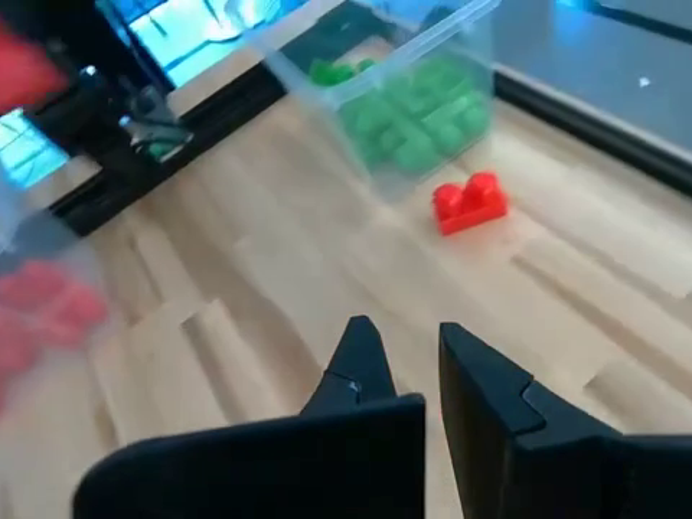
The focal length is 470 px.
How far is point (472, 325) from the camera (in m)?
0.38
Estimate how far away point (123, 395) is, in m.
0.43
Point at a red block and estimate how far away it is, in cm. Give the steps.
Location: (470, 206)
Endpoints: (436, 213), (500, 190)
Size in pixels = √((500 − 436)² + (213 − 190)²) = 68 px
Actual size ≈ 5.8 cm
Distance from the camera = focal length × actual size ÷ size in pixels = 470 × 5.8 ÷ 68 = 40.1 cm
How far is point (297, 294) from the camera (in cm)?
43.8
